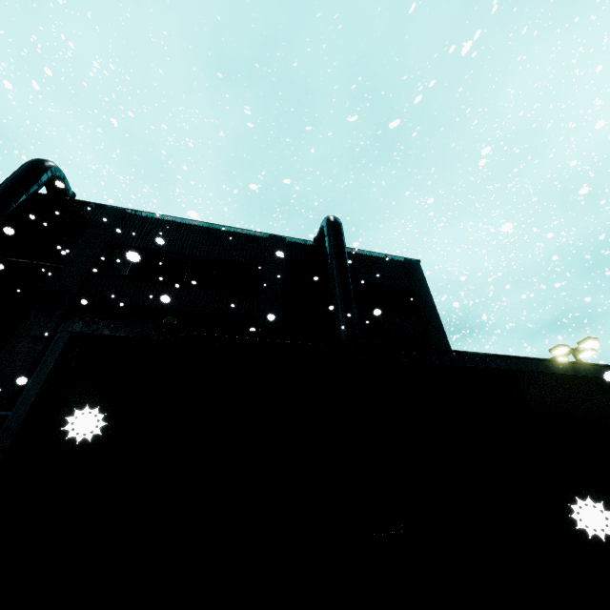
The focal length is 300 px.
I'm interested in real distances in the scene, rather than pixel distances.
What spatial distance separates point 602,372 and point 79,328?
6906 mm

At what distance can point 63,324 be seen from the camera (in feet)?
10.9

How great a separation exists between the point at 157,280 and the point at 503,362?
1277cm

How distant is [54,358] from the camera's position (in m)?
3.05

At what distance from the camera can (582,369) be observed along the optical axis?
173 inches

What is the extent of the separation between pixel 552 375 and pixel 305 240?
13642 mm

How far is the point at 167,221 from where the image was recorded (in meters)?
15.4

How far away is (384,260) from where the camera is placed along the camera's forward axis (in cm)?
1759

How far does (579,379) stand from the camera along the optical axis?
14.0 feet

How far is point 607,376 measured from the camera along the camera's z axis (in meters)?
4.13

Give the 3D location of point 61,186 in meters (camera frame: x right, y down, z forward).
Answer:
(-5.53, -2.70, 6.93)

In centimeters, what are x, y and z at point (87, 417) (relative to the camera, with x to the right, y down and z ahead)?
(-93, 48, 130)

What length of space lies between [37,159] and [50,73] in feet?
30.6

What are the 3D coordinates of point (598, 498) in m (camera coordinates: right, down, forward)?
(3.14, 2.08, 3.26)

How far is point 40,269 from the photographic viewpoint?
12.1m

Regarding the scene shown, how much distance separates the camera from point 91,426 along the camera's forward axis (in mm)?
1299
